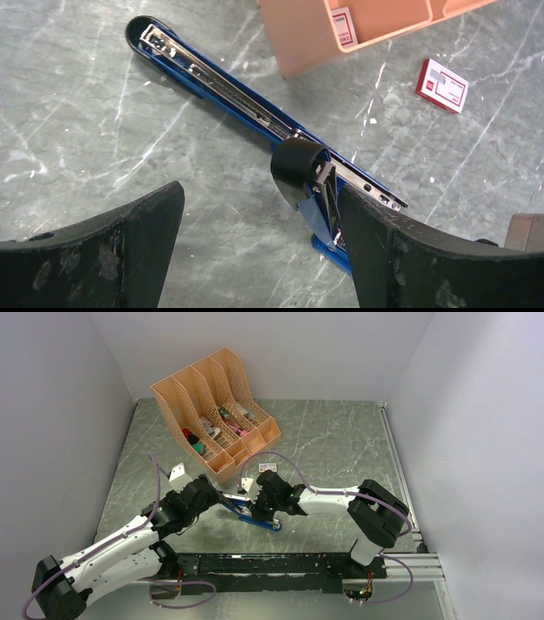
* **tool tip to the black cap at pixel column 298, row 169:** 3 centimeters
